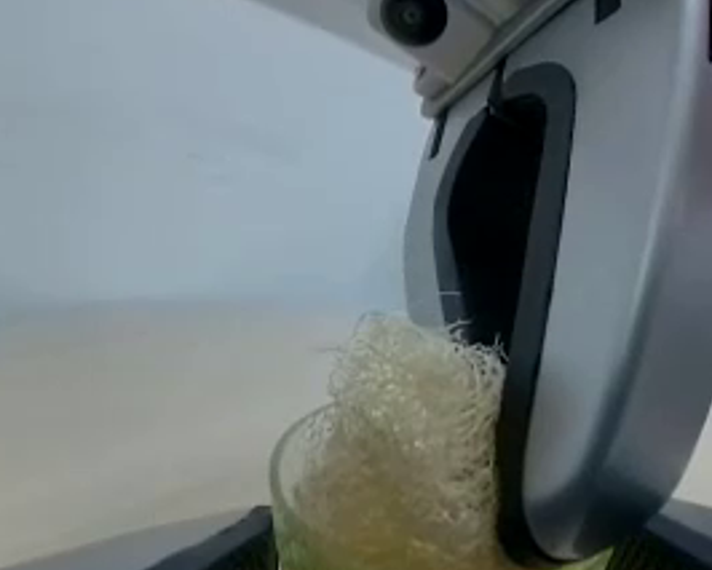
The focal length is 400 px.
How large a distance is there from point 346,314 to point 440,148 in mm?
533

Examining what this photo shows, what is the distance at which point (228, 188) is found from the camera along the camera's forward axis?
69.4cm

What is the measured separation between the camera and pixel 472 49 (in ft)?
0.37

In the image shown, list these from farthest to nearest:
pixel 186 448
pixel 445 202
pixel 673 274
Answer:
pixel 186 448, pixel 445 202, pixel 673 274

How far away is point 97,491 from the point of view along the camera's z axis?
7.39 inches

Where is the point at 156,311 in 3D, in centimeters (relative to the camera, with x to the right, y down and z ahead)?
(-28.5, 3.6, 57.1)

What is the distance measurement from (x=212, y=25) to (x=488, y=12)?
676 mm

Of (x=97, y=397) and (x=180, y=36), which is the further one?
(x=180, y=36)

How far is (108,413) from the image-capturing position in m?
0.28

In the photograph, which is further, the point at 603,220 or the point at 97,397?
the point at 97,397

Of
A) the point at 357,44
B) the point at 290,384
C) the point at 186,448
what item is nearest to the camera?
the point at 186,448

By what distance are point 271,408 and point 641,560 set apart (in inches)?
11.58

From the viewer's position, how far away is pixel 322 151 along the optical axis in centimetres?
79.5

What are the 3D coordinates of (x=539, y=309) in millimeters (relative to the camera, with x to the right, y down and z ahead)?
(32, 4, 67)

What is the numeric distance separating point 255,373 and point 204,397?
0.216 feet

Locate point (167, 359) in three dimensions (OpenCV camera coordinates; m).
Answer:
(-0.188, 0.072, 0.395)

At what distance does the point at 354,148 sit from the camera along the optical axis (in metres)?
0.84

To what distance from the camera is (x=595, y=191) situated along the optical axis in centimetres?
6.1

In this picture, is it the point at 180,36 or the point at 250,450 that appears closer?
the point at 250,450

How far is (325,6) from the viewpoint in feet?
2.38

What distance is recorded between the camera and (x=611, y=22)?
65 millimetres

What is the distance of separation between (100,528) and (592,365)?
0.21 metres

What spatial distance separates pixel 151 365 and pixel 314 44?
2.130 ft
